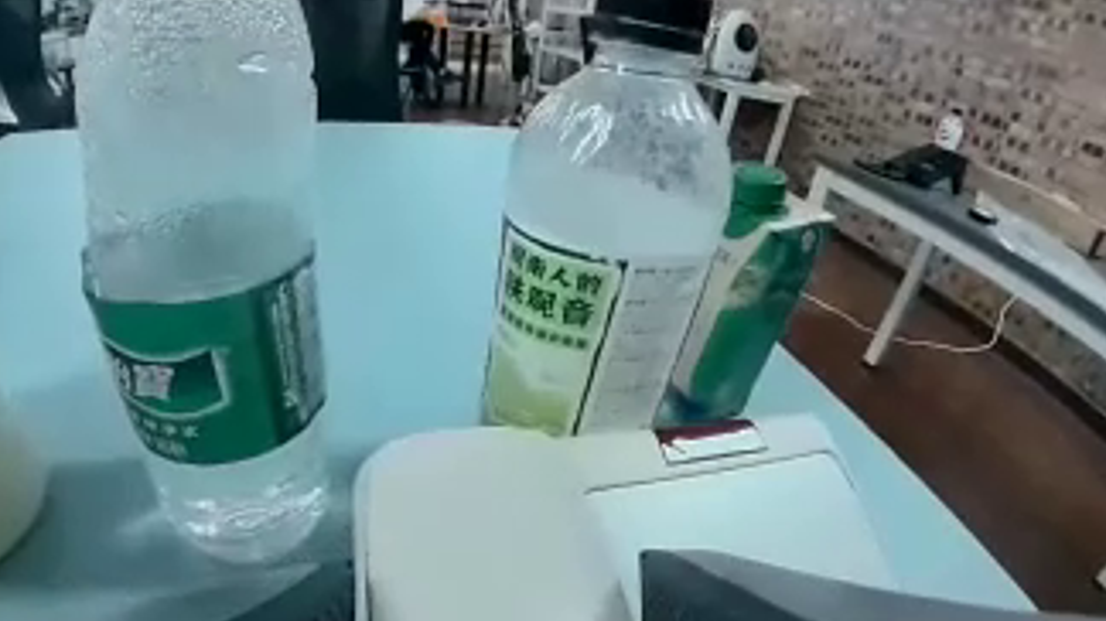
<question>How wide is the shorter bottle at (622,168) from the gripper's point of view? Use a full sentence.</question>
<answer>A gripper closing on the shorter bottle at (622,168) needs an opening of about 55 millimetres.</answer>
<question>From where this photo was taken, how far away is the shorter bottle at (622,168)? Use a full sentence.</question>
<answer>The shorter bottle at (622,168) appears at a camera distance of 121 millimetres.</answer>
